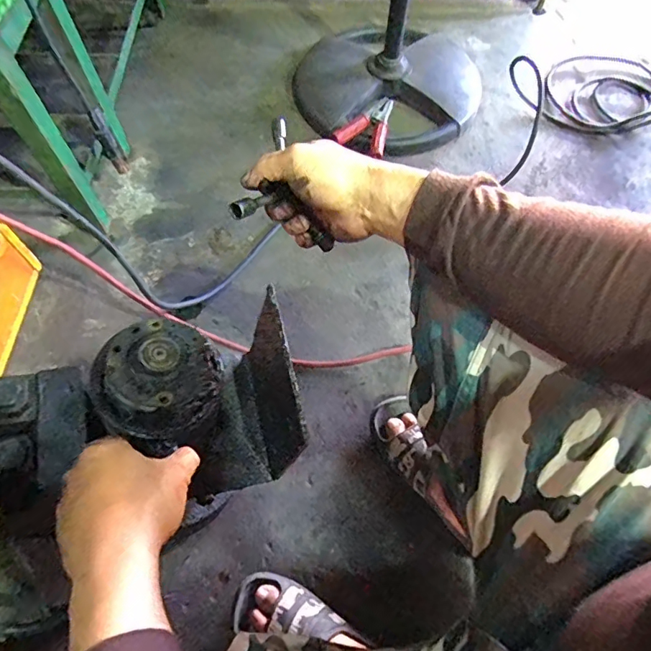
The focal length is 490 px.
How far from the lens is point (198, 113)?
1.083 meters

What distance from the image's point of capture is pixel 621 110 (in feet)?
3.701

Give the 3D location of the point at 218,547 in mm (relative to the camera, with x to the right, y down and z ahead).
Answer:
(-157, 325, 715)

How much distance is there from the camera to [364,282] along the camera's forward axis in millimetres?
905

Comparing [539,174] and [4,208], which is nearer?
[4,208]

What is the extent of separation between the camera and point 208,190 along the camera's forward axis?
3.289ft

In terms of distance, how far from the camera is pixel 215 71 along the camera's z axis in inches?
47.55

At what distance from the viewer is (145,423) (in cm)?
41.0

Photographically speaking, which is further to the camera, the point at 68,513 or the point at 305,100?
the point at 305,100

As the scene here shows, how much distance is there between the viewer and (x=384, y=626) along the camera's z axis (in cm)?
67.2

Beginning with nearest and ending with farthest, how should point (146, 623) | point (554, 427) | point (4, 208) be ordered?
point (146, 623), point (554, 427), point (4, 208)

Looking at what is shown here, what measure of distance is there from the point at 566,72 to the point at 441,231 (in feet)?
3.588

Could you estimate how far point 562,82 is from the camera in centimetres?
115.9

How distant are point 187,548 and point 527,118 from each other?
3.621ft

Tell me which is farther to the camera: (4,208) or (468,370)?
(4,208)

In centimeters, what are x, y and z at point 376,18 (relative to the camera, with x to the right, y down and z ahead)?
(13.1, -78.5, 124.7)

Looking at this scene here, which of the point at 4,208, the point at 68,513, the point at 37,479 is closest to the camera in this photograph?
the point at 68,513

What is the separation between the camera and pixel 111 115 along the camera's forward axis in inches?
37.82

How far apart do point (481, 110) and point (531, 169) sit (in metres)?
0.188

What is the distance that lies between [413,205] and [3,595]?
42.6 cm

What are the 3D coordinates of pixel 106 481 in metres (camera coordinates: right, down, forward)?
(-0.150, 0.107, 0.334)

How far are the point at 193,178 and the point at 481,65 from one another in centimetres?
73.1

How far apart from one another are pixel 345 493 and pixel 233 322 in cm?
35.2
